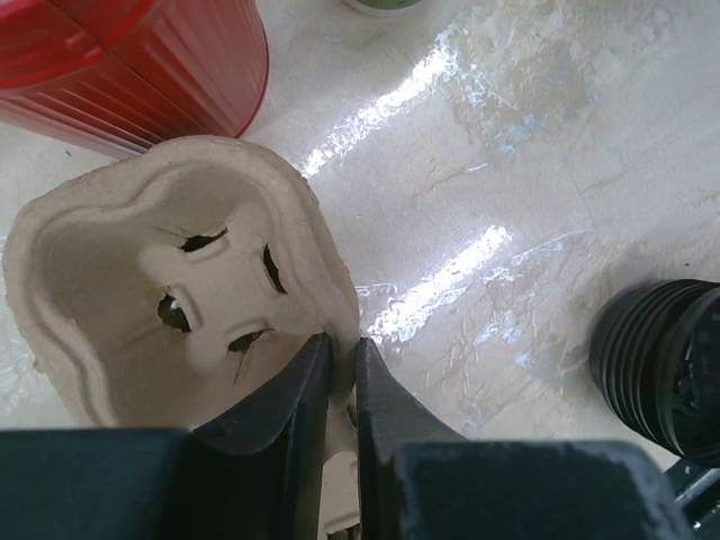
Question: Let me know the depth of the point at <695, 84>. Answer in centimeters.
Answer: Close to 24.4 cm.

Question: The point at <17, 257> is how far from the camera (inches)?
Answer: Maybe 5.2 in.

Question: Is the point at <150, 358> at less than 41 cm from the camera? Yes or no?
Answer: Yes

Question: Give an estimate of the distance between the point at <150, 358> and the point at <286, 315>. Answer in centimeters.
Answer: Roughly 5.4 cm in a straight line.

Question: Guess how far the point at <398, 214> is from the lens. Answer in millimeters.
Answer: Roughly 234 mm.

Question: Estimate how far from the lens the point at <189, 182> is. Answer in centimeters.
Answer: About 14.7 cm from the camera.

